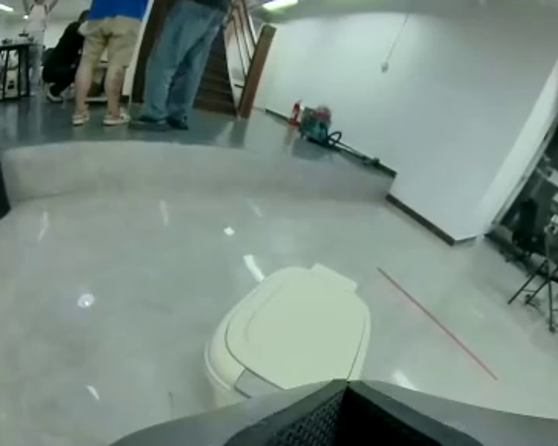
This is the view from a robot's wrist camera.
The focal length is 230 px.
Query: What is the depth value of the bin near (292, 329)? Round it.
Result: about 0.3 metres
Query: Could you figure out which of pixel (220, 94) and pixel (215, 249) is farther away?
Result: pixel (220, 94)
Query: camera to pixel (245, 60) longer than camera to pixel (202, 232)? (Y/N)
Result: Y
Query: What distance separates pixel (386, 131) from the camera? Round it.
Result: about 2.7 metres
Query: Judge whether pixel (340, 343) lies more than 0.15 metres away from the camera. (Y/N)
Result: Y
